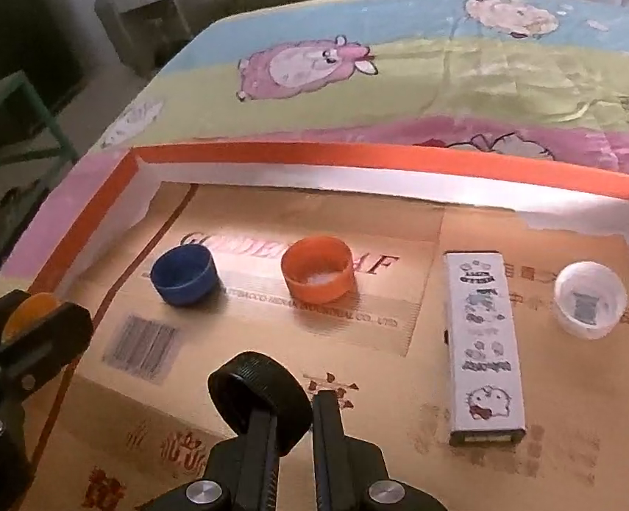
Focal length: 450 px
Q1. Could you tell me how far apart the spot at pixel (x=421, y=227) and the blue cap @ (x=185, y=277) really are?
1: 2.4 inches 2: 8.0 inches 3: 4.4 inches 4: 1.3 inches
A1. 3: 4.4 inches

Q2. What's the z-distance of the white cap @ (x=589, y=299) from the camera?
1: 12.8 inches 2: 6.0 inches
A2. 2: 6.0 inches

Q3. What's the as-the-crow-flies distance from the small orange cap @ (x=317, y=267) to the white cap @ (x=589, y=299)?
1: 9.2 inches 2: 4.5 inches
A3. 2: 4.5 inches

